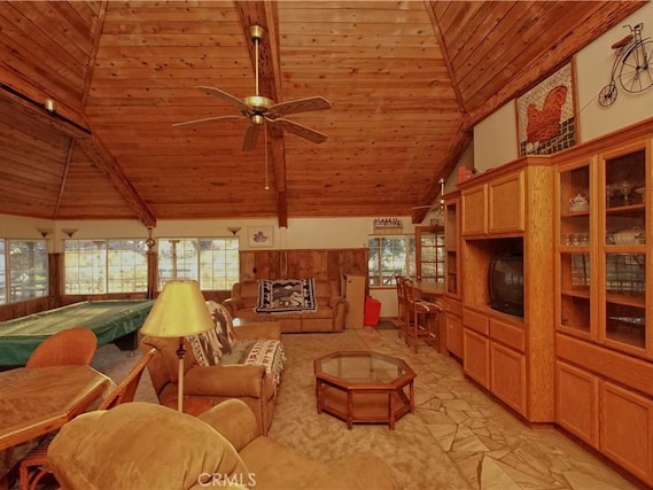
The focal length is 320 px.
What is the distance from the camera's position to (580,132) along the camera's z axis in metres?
2.81

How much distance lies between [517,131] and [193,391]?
4.18 meters

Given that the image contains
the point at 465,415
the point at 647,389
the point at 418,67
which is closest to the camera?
the point at 647,389

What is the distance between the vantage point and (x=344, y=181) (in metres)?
5.87

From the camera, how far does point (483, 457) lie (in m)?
2.26

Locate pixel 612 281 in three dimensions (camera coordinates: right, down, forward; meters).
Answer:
(1.93, 0.25, 2.17)

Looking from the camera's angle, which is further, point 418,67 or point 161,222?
point 161,222

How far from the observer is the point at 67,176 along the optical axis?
572cm

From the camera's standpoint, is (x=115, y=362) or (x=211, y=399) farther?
(x=115, y=362)

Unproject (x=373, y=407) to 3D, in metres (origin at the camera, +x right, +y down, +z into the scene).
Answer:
(0.41, 1.42, 2.77)

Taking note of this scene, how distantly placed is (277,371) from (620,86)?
12.2 feet

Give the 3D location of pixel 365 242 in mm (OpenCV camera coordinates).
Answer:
(832, -52, 6801)

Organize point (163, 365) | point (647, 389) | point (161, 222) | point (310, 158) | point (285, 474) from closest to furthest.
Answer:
1. point (285, 474)
2. point (647, 389)
3. point (163, 365)
4. point (310, 158)
5. point (161, 222)

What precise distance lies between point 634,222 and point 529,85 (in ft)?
6.73

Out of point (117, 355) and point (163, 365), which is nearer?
point (163, 365)

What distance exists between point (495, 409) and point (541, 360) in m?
0.70

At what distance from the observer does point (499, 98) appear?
3.79m

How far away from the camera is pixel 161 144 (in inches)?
190

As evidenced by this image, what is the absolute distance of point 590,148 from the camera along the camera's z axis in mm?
2213

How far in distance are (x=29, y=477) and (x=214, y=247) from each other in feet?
18.4

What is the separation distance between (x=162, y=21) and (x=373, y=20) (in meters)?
2.20

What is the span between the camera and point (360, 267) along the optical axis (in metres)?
6.71

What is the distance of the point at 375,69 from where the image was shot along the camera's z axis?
3836mm
